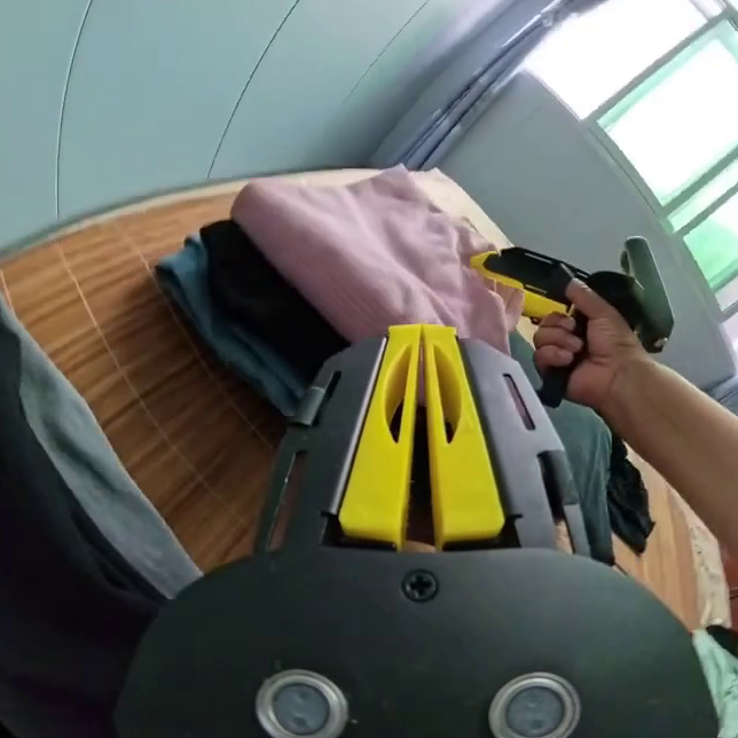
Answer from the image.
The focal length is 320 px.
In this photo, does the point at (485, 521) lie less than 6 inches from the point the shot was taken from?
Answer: yep
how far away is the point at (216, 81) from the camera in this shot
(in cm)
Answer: I'd say 80.8 centimeters.
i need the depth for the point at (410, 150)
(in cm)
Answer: About 192.2 centimeters from the camera.
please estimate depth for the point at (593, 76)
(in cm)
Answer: I'd estimate 123.8 centimeters.
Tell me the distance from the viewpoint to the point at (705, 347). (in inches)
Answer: It's roughly 64.1 inches from the lens.
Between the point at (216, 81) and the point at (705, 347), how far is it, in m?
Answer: Best guess: 3.418 meters.
